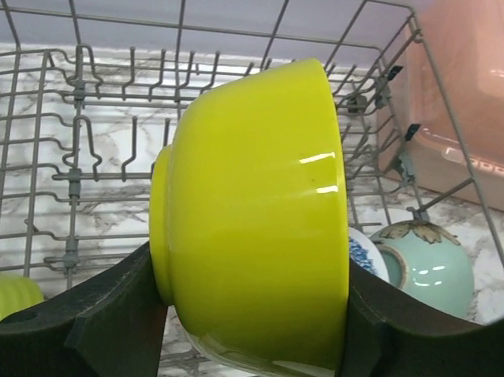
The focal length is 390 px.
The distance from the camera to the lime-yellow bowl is 3.6 inches.
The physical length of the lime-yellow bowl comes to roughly 3.4 inches.
